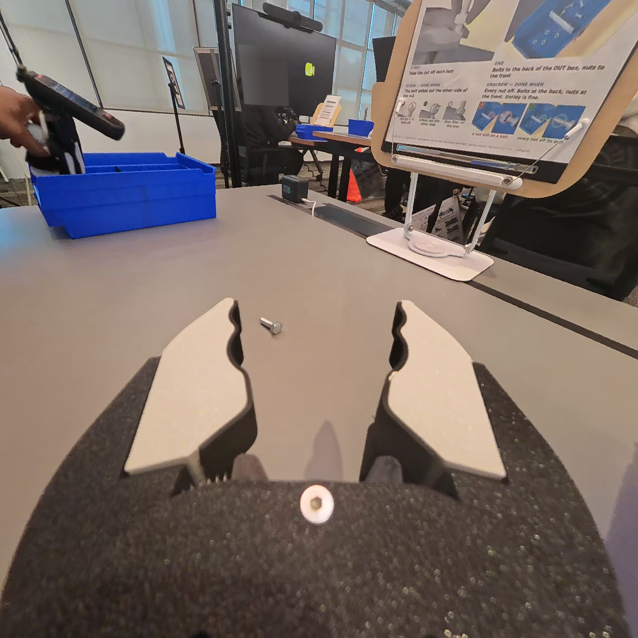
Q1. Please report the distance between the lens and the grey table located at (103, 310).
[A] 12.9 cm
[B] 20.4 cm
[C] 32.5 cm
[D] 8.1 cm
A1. [C]

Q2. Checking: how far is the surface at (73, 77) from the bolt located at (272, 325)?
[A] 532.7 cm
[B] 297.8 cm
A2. [A]

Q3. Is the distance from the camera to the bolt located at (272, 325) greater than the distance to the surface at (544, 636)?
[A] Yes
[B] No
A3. [A]

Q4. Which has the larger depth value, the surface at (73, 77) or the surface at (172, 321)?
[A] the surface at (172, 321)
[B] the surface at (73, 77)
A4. [B]

